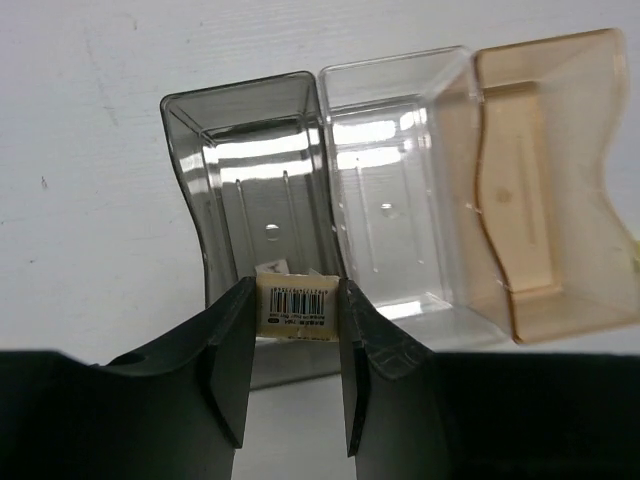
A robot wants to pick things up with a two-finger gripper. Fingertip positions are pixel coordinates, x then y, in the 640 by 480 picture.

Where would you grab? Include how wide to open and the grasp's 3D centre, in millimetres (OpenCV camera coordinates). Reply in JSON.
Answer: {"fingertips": [[454, 309], [523, 292]], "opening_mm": 44, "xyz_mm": [109, 35, 242]}

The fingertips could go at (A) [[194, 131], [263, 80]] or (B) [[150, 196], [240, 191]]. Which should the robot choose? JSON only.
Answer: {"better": "B", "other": "finger_hits_object"}

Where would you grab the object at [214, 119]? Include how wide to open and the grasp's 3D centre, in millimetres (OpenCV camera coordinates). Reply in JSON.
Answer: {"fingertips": [[228, 61], [229, 149]], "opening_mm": 50, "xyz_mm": [-48, -80, 226]}

